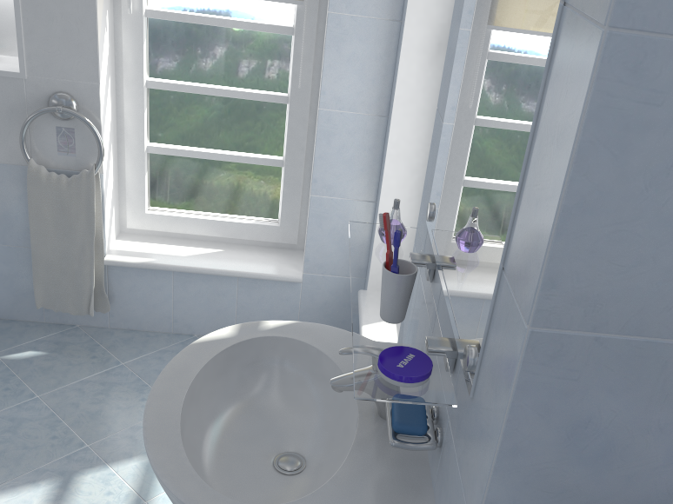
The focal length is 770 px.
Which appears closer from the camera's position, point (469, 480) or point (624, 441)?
point (624, 441)

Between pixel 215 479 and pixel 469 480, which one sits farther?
pixel 215 479

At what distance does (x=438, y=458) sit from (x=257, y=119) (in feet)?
6.48

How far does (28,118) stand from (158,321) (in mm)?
921

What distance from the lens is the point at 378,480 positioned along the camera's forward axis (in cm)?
132

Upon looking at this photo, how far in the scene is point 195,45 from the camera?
2.88 meters

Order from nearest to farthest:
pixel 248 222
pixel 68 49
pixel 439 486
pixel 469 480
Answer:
pixel 469 480 < pixel 439 486 < pixel 68 49 < pixel 248 222

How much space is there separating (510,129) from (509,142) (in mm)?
16

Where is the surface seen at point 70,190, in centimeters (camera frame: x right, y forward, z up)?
(-95, 284, 22)

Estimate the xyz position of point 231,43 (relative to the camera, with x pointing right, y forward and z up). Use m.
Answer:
(-0.38, 2.88, 0.77)

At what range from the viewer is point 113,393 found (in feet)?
9.20

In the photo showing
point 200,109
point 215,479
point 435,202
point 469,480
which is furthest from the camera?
point 200,109

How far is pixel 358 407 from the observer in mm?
1505

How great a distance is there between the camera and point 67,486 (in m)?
2.38

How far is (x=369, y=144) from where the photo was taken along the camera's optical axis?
9.30ft

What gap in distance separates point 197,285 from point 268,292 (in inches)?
11.0

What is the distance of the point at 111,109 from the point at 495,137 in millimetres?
2146

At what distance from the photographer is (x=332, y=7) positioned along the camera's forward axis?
262 centimetres

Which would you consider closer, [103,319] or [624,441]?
[624,441]

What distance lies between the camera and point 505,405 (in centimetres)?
92

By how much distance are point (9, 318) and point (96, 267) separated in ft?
1.51

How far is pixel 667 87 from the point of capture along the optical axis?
74cm

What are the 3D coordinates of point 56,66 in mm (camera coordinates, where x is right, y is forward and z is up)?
(-954, 2718, 634)
